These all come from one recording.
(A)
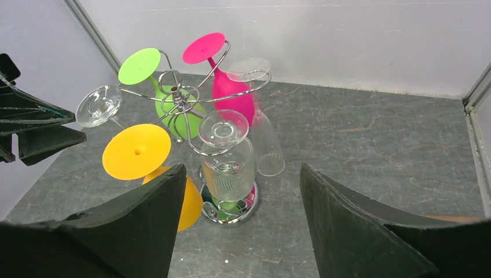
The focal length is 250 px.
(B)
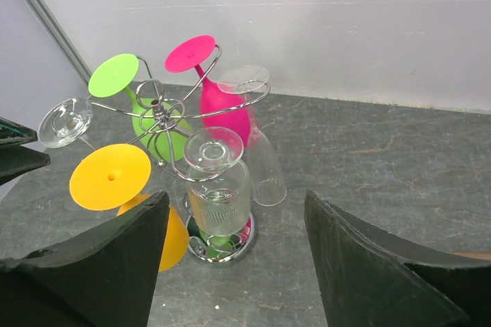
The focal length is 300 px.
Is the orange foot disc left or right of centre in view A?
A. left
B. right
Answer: A
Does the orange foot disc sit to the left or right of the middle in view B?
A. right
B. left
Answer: B
